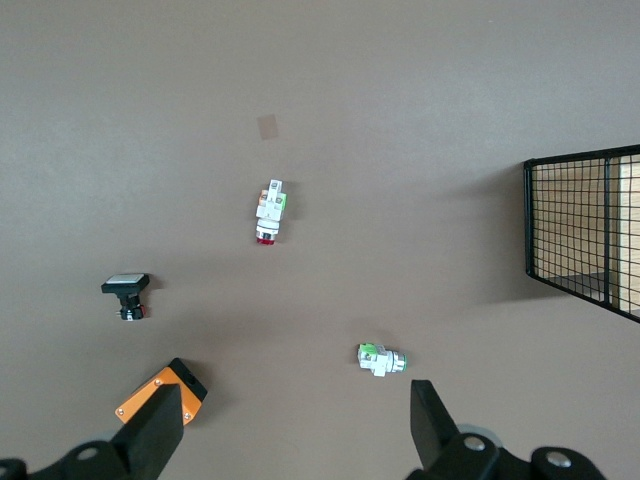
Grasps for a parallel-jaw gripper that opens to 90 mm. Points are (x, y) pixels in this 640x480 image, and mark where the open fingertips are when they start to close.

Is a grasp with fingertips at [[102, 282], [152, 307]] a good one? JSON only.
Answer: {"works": true}

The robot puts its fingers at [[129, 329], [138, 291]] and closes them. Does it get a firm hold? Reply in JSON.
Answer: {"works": false, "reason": "finger_hits_object"}

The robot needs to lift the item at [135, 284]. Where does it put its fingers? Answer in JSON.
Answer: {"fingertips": [[116, 301], [154, 284]]}

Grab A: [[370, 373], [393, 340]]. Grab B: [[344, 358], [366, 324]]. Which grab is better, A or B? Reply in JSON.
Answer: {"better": "A", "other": "slips"}

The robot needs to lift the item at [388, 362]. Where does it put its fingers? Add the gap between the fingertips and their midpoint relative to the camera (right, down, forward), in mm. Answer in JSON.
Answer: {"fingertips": [[369, 379], [388, 334]], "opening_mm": 72, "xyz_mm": [78, 158, 545]}

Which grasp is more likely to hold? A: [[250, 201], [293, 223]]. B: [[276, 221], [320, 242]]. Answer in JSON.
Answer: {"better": "A", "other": "finger_hits_object"}

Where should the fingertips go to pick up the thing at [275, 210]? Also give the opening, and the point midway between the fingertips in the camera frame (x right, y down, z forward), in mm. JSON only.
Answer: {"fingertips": [[253, 206], [290, 217]], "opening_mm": 51, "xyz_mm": [-68, -43, 512]}

